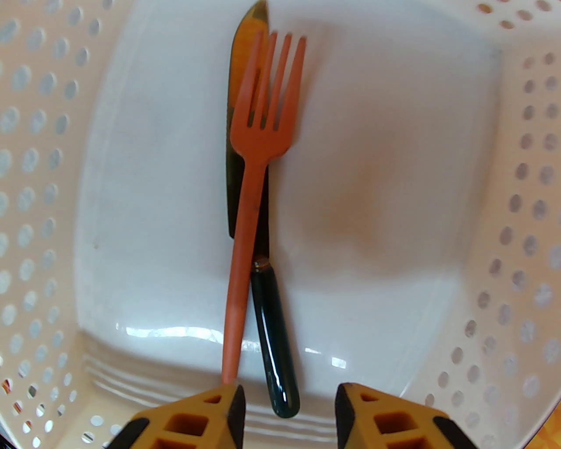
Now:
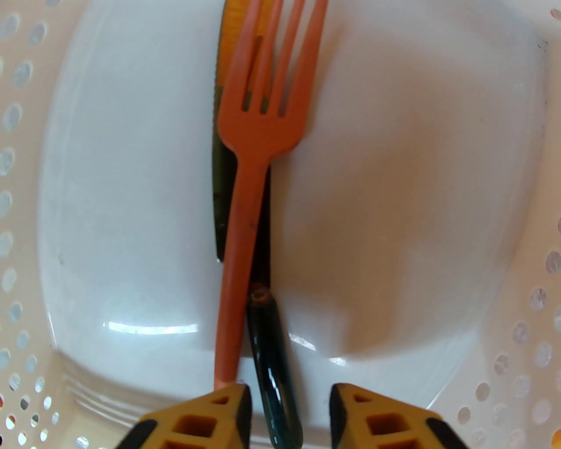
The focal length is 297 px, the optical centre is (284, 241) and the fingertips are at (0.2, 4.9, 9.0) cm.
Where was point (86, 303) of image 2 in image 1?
[114, 283]
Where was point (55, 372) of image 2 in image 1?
[76, 353]
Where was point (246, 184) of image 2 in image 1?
[251, 178]
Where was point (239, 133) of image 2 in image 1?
[245, 143]
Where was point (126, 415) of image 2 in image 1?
[141, 390]
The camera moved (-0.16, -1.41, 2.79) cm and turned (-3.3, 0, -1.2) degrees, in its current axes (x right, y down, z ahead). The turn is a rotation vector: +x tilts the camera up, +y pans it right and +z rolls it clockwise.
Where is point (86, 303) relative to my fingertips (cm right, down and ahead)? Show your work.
Match in image 1: (114, 283)
Lens distortion: too large to triangulate
Depth by eye ≈ 9.4 cm
Right of the camera ≈ -7.9 cm
Down from the camera ≈ 2.5 cm
From the fingertips = (right, down, depth) - fingertips = (-7.9, 2.5, 9.4) - (0.2, 4.9, 9.0) = (-8.1, -2.4, 0.4) cm
Would the fingertips close on that exact spot? no
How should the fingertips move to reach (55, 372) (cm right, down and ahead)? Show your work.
Match in image 1: (76, 353)
Lens distortion: too large to triangulate
Depth by eye ≈ 10.2 cm
Right of the camera ≈ -12.0 cm
Down from the camera ≈ 6.8 cm
From the fingertips = (right, down, depth) - fingertips = (-12.0, 6.8, 10.2) - (0.2, 4.9, 9.0) = (-12.2, 1.9, 1.2) cm
Would the fingertips close on that exact spot? no
